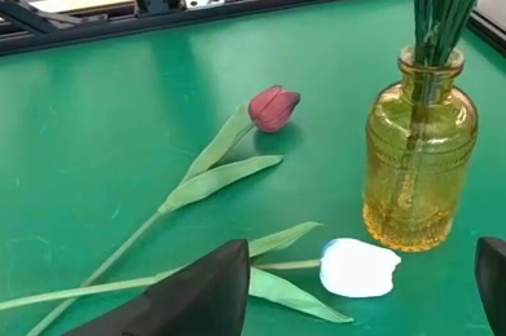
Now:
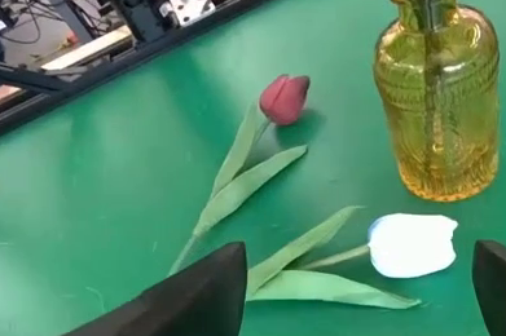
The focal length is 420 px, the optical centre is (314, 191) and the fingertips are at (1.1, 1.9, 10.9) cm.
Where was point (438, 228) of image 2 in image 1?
[383, 260]
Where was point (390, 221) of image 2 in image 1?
[344, 244]
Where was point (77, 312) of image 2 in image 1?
[21, 260]
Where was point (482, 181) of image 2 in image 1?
[434, 240]
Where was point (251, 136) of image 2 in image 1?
[234, 134]
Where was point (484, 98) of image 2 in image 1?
[454, 173]
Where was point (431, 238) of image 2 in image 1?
[376, 267]
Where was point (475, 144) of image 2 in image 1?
[438, 208]
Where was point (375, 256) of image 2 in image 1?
[324, 271]
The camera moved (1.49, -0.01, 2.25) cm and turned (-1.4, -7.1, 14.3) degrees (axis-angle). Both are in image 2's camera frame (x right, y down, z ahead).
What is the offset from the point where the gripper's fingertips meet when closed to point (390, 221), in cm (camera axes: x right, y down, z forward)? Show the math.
Match in image 1: (344, 244)
Lens distortion: small
Without the rotation = (344, 244) rotated by (1.4, 7.1, -14.3) degrees = (408, 219)
Parallax in x = 408 - 390 = 18 px
Pixels from centre = 408 - 314 = 94 px
Depth = (focal length × move right - pixels from centre × move ahead) / parallax = (420 × 1.49 - 94 × 2.25) / 18 = (625.8 - 211.5) / 18 = 414.3 / 18 = 23.0 cm
Right of the camera = (x - centre x) × depth / focal length = (390 - 314) × 23.0 / 420 = 4.2 cm
Down from the camera = (y - centre y) × depth / focal length = (221 - 191) × 23.0 / 420 = 1.6 cm
Offset = (right, down, depth) - fingertips = (4.2, 1.6, 23.0) - (1.1, 1.9, 10.9) = (3.1, -0.3, 12.1) cm
Between the fingers? no
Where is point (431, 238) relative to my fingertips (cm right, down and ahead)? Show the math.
Match in image 1: (376, 267)
Lens distortion: small
Without the rotation = (376, 267) rotated by (1.4, 7.1, -14.3) degrees = (446, 234)
Parallax in x = 446 - 431 = 15 px
Pixels from centre = 446 - 314 = 132 px
Depth = (focal length × move right - pixels from centre × move ahead) / parallax = (420 × 1.49 - 132 × 2.25) / 15 = (625.8 - 297) / 15 = 328.8 / 15 = 21.9 cm
Right of the camera = (x - centre x) × depth / focal length = (431 - 314) × 21.9 / 420 = 6.1 cm
Down from the camera = (y - centre y) × depth / focal length = (238 - 191) × 21.9 / 420 = 2.5 cm
Offset = (right, down, depth) - fingertips = (6.1, 2.5, 21.9) - (1.1, 1.9, 10.9) = (5.0, 0.6, 11.0) cm
Between the fingers? no
